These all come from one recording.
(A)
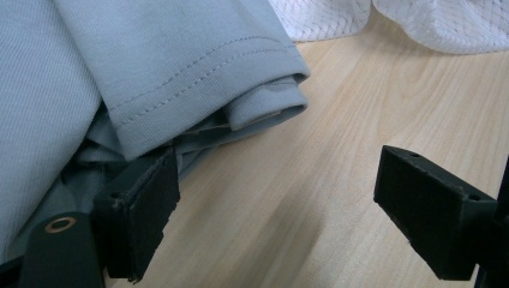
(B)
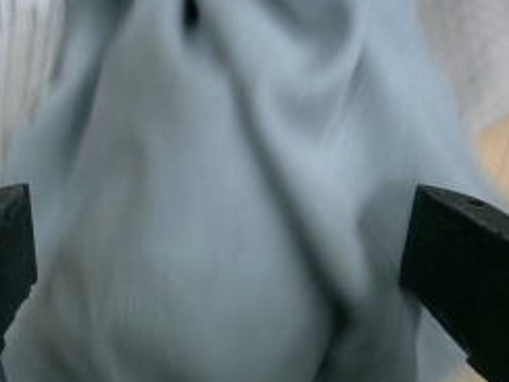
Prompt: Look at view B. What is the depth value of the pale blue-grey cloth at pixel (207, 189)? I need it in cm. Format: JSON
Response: {"value_cm": 8.2}

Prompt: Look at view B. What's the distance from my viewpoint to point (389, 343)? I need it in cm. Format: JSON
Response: {"value_cm": 9.4}

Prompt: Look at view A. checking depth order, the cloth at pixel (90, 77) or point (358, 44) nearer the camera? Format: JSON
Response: {"value": "cloth at pixel (90, 77)"}

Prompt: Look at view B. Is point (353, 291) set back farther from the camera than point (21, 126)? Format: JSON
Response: {"value": false}

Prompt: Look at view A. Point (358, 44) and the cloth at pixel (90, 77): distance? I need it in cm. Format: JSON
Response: {"value_cm": 15.9}

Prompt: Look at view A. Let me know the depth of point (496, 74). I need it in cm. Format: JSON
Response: {"value_cm": 18.1}

